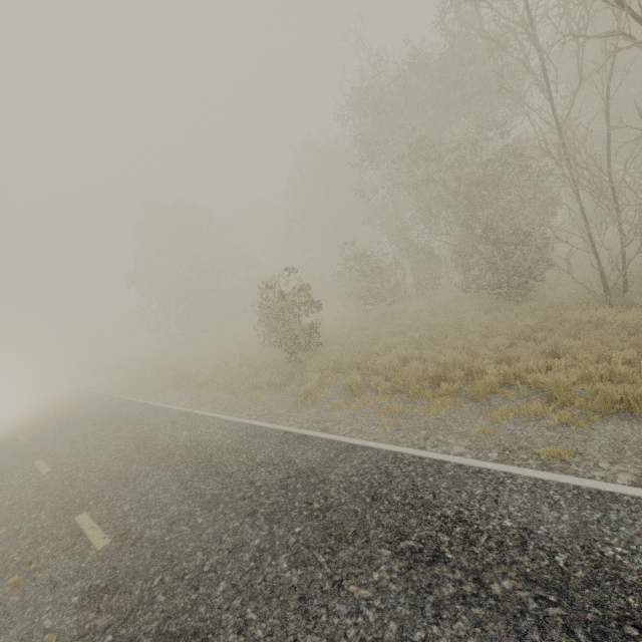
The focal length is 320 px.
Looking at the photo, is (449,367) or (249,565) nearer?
(249,565)

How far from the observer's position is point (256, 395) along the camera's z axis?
403 inches

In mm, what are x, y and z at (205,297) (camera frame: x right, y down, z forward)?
(-10439, -2124, 28922)

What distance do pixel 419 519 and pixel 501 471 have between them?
1.38 m

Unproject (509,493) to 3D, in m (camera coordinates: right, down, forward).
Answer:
(2.29, 2.10, 3.92)

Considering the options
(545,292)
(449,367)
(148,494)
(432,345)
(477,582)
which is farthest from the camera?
(545,292)

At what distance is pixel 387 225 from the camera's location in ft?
63.0

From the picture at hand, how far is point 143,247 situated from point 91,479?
33645 mm

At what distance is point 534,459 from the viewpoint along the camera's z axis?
15.0ft

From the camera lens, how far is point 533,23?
24.5 ft

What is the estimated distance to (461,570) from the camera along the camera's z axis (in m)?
3.09

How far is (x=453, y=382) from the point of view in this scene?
7590 millimetres

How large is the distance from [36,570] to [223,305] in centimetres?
2528

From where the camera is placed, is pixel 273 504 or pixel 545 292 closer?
pixel 273 504

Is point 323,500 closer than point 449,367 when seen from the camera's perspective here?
Yes

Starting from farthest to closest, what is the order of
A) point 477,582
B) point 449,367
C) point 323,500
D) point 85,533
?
point 449,367, point 85,533, point 323,500, point 477,582

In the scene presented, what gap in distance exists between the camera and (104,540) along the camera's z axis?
484cm

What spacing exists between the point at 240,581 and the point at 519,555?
2915 mm

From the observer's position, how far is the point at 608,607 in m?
2.52

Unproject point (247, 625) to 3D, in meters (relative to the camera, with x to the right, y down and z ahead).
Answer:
(-0.70, 2.90, 3.06)

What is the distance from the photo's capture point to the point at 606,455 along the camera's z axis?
4.35m

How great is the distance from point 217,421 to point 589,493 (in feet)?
25.7

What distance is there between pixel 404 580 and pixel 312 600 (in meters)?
0.92
